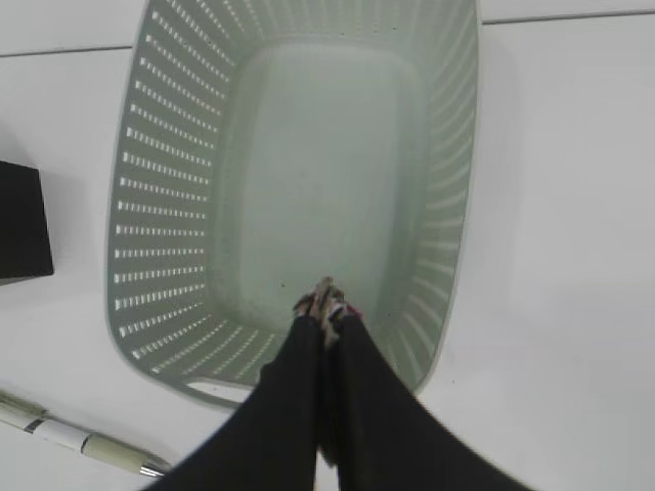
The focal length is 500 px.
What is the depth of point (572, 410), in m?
0.28
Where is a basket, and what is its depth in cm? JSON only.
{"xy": [297, 135], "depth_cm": 31.0}
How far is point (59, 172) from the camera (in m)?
0.33
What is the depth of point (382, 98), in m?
0.30
